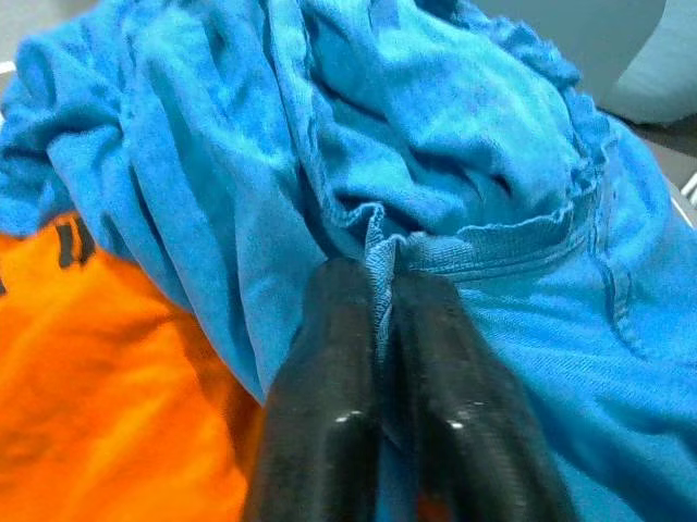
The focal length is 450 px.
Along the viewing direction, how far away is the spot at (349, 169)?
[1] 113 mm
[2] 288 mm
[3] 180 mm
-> 1
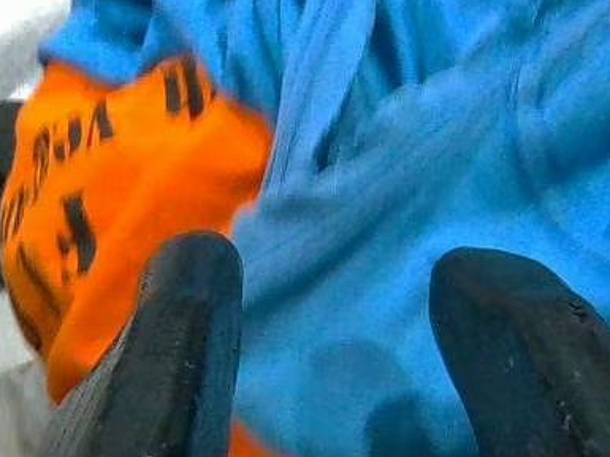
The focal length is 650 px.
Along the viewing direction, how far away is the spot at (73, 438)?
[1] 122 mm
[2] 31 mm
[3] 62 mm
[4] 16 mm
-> 3
